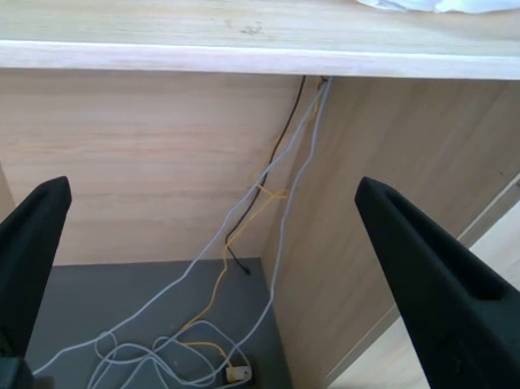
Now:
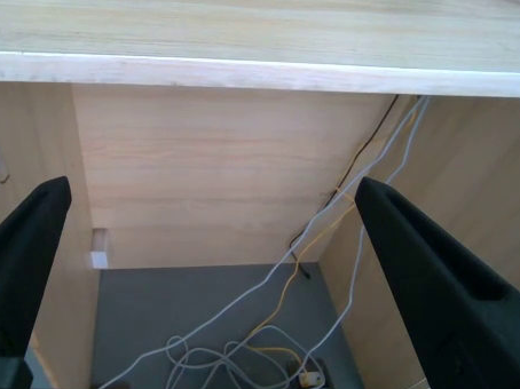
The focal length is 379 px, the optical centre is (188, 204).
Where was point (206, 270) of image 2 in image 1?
[144, 265]
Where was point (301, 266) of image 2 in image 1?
[239, 261]
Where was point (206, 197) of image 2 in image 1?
[130, 191]
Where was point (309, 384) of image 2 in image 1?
[236, 379]
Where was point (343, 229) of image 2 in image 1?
[276, 224]
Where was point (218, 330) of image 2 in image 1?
[149, 324]
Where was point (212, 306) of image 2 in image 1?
[146, 300]
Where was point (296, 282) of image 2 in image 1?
[229, 277]
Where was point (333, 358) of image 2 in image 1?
[264, 353]
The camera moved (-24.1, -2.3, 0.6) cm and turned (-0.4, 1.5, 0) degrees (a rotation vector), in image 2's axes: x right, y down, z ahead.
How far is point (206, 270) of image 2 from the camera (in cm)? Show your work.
In image 1: (144, 265)
Lens distortion: small
Without the rotation = (144, 265) rotated by (0.4, -1.5, 0) degrees = (134, 262)
Disparity in x = 134 − 206 = -72 px
Pixels from centre = 134 − 188 = -54 px
Depth = (focal length × move right − pixels from centre × move ahead) ÷ disparity = (379 × (-24.1) − (-54) × 0.6) ÷ (-72) = (-9133.9 − (-32.4)) ÷ (-72) = -9101.5 ÷ (-72) = 126.4 cm
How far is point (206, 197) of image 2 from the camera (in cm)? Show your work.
In image 1: (130, 191)
Lens distortion: small
Without the rotation = (130, 191) rotated by (0.4, -1.5, 0) degrees = (120, 188)
Disparity in x = 120 − 206 = -86 px
Pixels from centre = 120 − 188 = -68 px
Depth = (focal length × move right − pixels from centre × move ahead) ÷ disparity = (379 × (-24.1) − (-68) × 0.6) ÷ (-86) = (-9133.9 − (-40.8)) ÷ (-86) = -9093.1 ÷ (-86) = 105.7 cm
